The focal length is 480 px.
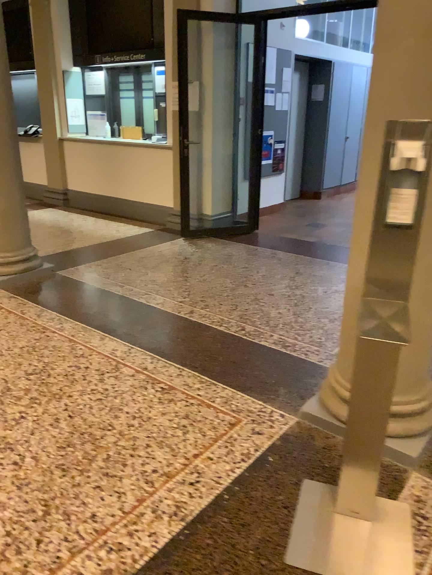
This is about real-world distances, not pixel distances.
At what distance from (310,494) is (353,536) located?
0.67 ft

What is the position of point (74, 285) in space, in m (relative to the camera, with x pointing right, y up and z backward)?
(-1.15, -0.03, -3.89)

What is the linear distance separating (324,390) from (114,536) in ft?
3.57

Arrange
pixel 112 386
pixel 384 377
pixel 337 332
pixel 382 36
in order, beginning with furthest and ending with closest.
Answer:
1. pixel 337 332
2. pixel 112 386
3. pixel 382 36
4. pixel 384 377

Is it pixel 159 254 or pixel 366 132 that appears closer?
pixel 366 132

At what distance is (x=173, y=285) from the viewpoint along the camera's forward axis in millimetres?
3924

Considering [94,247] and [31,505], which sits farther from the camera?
[94,247]

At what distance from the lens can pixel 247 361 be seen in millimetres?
2756

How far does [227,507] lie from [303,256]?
3.36 m

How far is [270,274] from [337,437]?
2.26 metres

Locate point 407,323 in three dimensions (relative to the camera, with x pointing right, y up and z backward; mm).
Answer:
(564, -124, -1402)

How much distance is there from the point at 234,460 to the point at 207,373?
2.33 ft

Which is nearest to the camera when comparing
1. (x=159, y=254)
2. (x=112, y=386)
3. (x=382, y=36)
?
(x=382, y=36)

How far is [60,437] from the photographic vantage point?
208cm

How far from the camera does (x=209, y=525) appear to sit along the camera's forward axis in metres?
1.66

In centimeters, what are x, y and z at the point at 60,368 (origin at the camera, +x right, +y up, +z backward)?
(-85, -48, -265)

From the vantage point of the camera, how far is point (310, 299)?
366 centimetres

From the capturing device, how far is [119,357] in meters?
2.78

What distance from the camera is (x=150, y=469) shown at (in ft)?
6.28

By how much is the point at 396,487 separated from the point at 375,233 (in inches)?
42.5

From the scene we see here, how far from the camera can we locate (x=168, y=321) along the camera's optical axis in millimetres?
3266

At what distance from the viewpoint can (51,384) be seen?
8.18ft

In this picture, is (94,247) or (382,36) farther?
(94,247)
